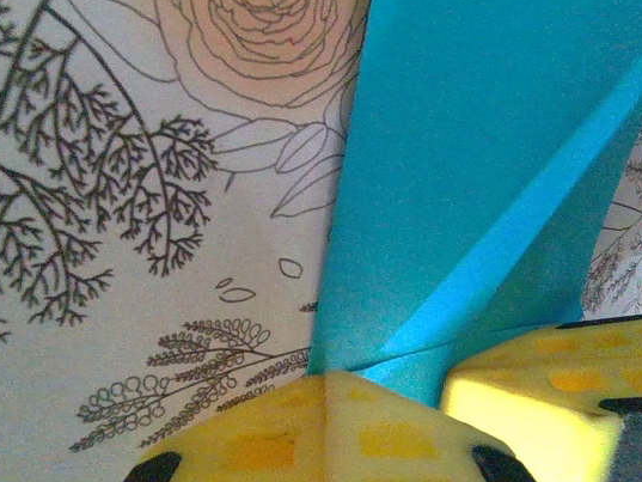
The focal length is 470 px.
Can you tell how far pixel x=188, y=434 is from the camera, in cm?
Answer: 7.0 cm
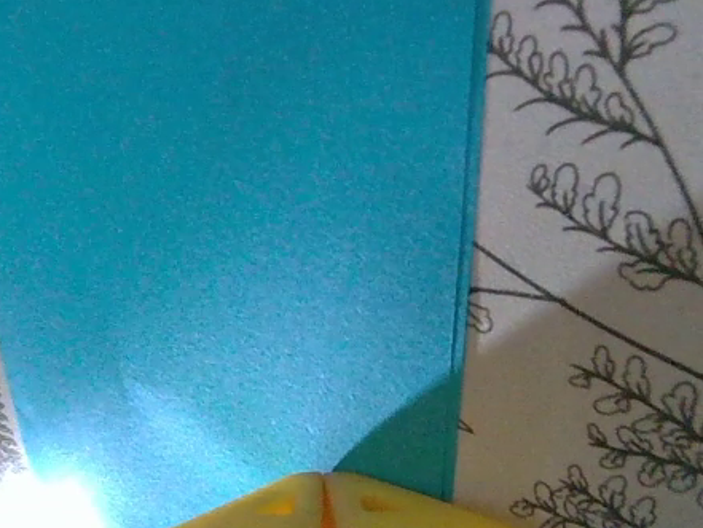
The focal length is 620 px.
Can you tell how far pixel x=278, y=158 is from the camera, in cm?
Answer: 7.4 cm
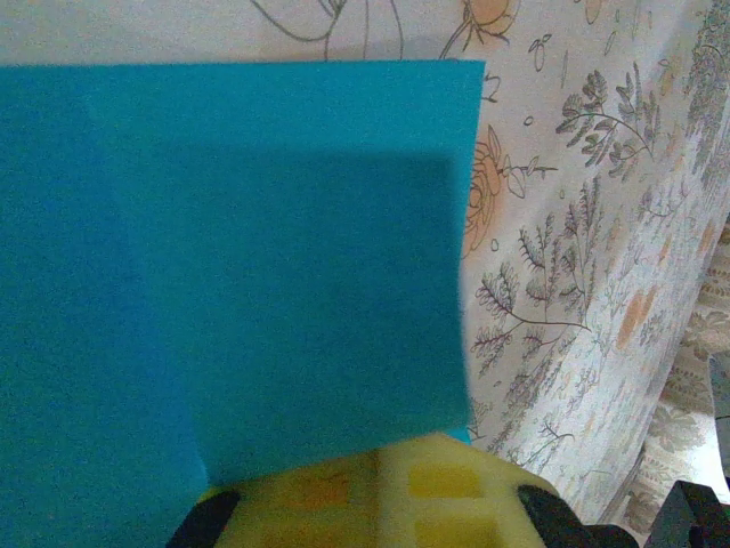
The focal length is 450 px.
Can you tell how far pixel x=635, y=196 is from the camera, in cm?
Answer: 19.3 cm
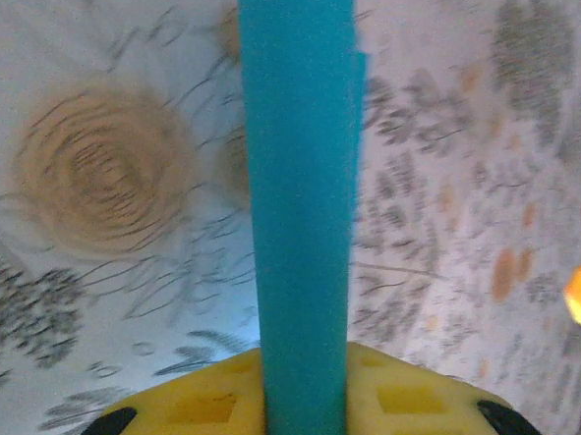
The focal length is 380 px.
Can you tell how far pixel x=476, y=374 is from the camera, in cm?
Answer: 25.4 cm
